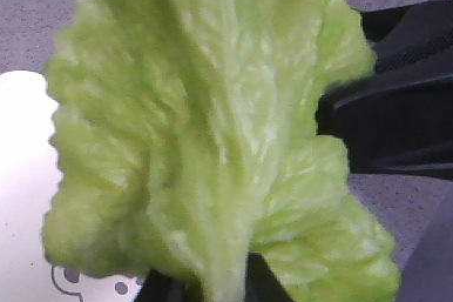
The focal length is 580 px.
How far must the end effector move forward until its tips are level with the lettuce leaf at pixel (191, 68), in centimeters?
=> 1.5
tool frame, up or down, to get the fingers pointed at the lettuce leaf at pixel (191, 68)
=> up
